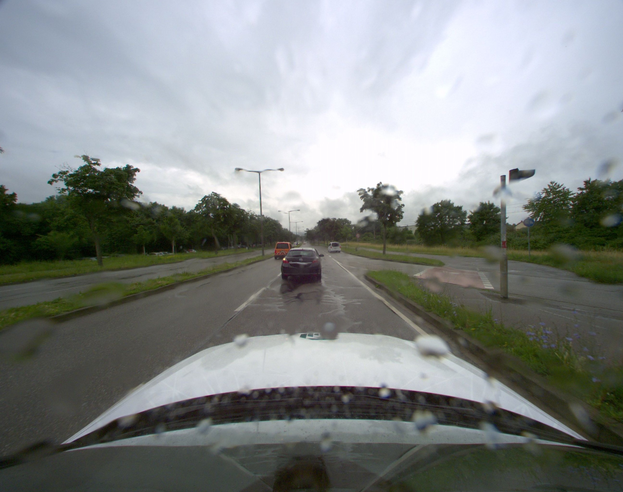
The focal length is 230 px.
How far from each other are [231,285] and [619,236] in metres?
47.6

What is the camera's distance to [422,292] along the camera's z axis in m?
5.96

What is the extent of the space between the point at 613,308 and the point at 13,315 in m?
12.7

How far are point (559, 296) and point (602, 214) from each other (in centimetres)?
4320

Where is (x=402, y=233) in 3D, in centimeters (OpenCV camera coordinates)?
(2304, -301, 6216)

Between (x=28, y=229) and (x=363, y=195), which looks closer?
(x=363, y=195)

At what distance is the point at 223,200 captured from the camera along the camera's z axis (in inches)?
1826

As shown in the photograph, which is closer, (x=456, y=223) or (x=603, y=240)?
(x=603, y=240)

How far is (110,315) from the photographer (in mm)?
5339

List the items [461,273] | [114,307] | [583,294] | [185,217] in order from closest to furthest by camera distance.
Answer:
[114,307] < [583,294] < [461,273] < [185,217]

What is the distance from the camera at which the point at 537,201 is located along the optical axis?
41936 mm

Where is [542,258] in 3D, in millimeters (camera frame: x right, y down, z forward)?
(14538, 905, 14971)

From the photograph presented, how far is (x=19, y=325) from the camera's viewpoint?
4.23m

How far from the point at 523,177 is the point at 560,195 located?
49942 millimetres

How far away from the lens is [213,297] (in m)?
6.95

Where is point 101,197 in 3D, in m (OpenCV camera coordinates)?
(-18.16, -3.97, 19.72)

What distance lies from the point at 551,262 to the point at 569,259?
0.86 metres

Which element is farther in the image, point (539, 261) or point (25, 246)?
point (25, 246)

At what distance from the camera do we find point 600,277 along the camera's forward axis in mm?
9559

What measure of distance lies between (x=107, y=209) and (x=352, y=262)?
22033 mm

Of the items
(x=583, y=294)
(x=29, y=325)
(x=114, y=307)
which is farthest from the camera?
(x=583, y=294)

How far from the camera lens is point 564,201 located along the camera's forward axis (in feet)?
128

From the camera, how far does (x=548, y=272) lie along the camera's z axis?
12.0 m
